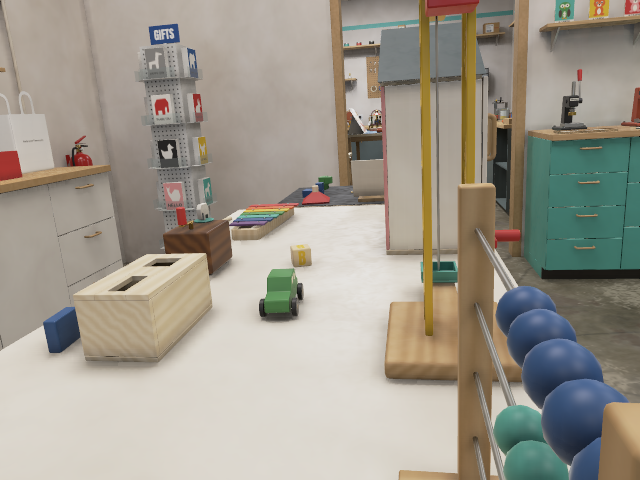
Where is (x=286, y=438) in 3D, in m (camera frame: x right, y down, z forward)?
(-0.033, 0.198, 0.501)

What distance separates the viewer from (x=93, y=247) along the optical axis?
271.4cm

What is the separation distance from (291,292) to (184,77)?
7.695 ft

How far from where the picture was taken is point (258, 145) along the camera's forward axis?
12.453 ft

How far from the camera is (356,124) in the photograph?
5349 millimetres

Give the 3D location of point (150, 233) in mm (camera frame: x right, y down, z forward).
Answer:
(-1391, -53, 4129)

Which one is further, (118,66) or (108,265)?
(118,66)

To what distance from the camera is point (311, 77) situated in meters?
3.61

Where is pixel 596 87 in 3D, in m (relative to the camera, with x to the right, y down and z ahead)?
(1.824, -1.006, 3.319)

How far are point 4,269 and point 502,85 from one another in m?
7.00

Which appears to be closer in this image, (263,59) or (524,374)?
(524,374)

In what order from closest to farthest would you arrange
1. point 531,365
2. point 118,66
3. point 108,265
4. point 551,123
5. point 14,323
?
point 531,365
point 14,323
point 108,265
point 551,123
point 118,66

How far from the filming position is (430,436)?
490 millimetres

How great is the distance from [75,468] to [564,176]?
3014 millimetres

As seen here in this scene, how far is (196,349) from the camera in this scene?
0.71m

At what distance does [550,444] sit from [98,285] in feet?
2.25

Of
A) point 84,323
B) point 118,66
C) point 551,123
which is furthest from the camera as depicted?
point 118,66

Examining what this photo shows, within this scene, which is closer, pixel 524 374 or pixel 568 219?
pixel 524 374

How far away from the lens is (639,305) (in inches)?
105.59

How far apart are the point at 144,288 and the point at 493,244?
1.618ft

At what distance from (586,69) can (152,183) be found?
10.624 feet

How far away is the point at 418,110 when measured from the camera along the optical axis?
1.03 meters

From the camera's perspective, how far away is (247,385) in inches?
23.89
